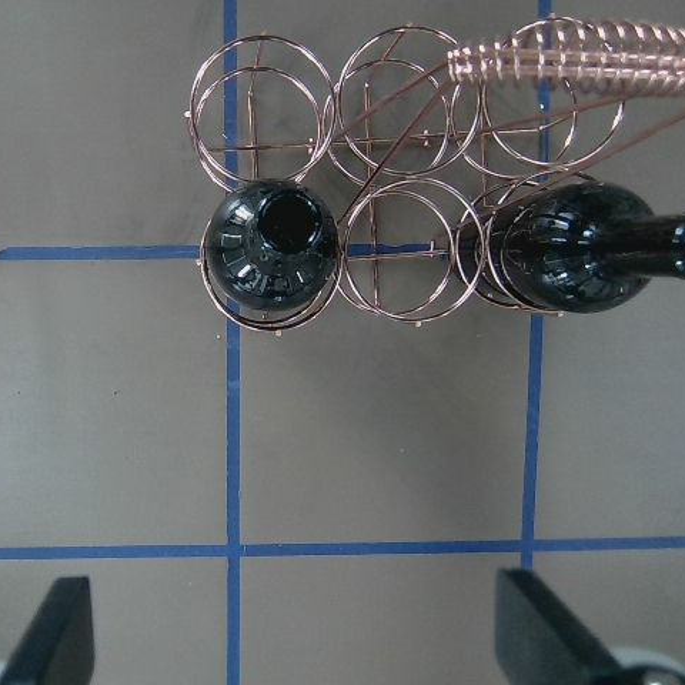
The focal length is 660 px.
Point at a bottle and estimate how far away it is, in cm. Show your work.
Location: (581, 246)
Opposite edges: (586, 183), (586, 311)
Apparent size = 311 − 183 = 128 px
Physical size ≈ 7.0 cm
Depth = focal length × physical size ÷ apparent size = 660 × 7.0 ÷ 128 = 36.1 cm
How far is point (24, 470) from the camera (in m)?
0.525
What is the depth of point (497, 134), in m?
0.505
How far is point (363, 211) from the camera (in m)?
0.510
